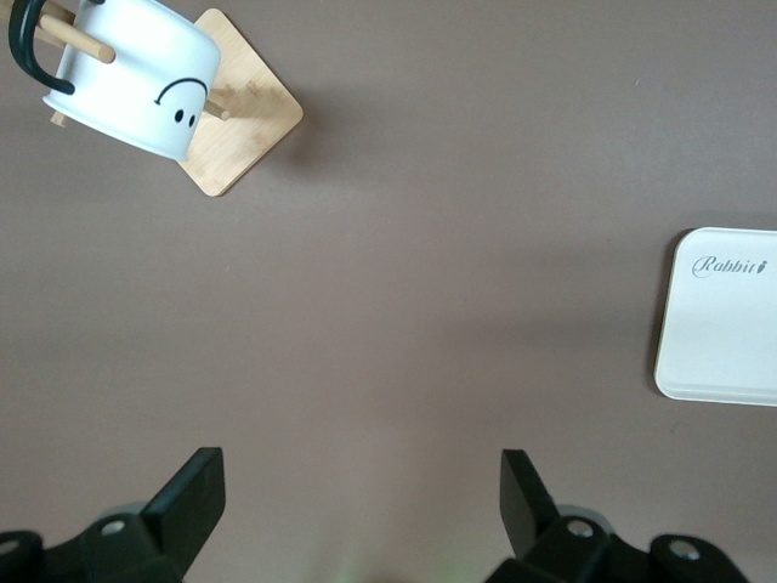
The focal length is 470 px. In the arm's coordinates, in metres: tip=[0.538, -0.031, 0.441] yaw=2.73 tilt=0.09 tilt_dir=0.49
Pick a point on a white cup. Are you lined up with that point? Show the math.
White cup: at (143, 100)
Spot straight below the gripper: (403, 290)
Offset right in the image ≈ -0.158 m
Offset up in the image ≈ 0.169 m
Image right, in the arm's axes = (cos(yaw), sin(yaw)) = (cos(2.73), sin(2.73)) = (-0.916, 0.400)
Image up, in the arm's axes = (-sin(yaw), cos(yaw)) = (-0.400, -0.916)
Move = offset right · image right + offset up · image up = -0.158 · (-0.916, 0.400) + 0.169 · (-0.400, -0.916) = (0.077, -0.218) m
Goal = tip + move = (0.538, -0.031) + (0.077, -0.218) = (0.615, -0.249) m
Length of the move = √(0.077² + (-0.218)²) = 0.231 m
Lined up (within 0.02 m)? 0.231 ≥ 0.02, so no
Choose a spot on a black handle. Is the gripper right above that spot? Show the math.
Black handle: at (26, 49)
Spot straight below the gripper: (403, 290)
Offset right in the image ≈ -0.202 m
Offset up in the image ≈ 0.188 m
Image right, in the arm's axes = (cos(yaw), sin(yaw)) = (cos(2.73), sin(2.73)) = (-0.916, 0.400)
Image up, in the arm's axes = (-sin(yaw), cos(yaw)) = (-0.400, -0.916)
Move = offset right · image right + offset up · image up = -0.202 · (-0.916, 0.400) + 0.188 · (-0.400, -0.916) = (0.110, -0.253) m
Goal = tip + move = (0.538, -0.031) + (0.110, -0.253) = (0.648, -0.284) m
Length of the move = √(0.110² + (-0.253)²) = 0.276 m
Lined up (within 0.02 m)? 0.276 ≥ 0.02, so no
